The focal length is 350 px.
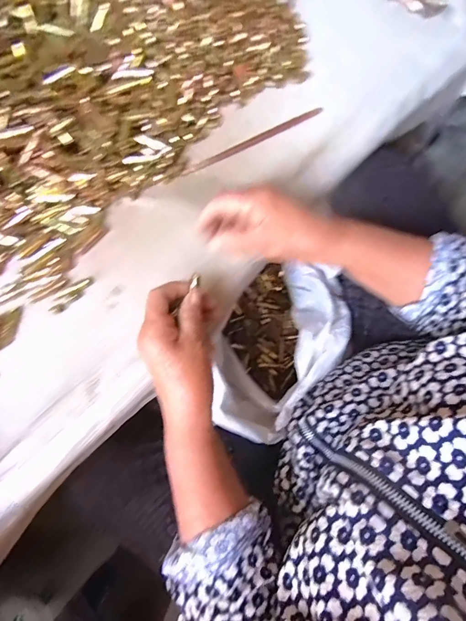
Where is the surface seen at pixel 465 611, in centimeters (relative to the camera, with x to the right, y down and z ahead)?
(11.0, 14.2, 16.7)

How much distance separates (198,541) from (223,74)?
1.616 ft

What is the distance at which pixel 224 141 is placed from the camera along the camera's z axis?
1.418 ft

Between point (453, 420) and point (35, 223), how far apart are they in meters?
0.437

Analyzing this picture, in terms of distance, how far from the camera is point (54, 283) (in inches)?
15.36

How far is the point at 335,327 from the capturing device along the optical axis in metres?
0.452

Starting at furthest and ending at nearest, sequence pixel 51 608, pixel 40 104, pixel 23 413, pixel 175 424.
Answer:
pixel 51 608 → pixel 40 104 → pixel 23 413 → pixel 175 424

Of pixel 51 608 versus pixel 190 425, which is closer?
pixel 190 425

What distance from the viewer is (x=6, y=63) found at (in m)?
0.431

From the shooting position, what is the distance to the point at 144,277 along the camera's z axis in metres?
0.392

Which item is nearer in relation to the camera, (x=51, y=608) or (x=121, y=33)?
(x=121, y=33)

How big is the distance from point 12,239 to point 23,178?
6.8 centimetres

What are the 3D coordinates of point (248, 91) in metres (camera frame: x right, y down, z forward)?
(0.020, -0.273, 0.442)

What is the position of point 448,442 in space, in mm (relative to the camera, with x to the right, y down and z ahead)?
(135, 82, 221)

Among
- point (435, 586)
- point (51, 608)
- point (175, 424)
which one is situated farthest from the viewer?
point (51, 608)

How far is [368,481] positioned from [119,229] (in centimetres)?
34.4

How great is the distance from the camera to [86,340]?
14.69 inches

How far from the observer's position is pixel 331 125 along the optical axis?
43.1 centimetres

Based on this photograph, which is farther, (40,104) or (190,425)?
(40,104)

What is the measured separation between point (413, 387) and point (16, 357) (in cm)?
38.4

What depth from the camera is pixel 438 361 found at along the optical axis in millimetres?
284

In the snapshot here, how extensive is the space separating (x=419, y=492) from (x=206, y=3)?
535 mm

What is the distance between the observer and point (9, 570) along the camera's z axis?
62.6 centimetres
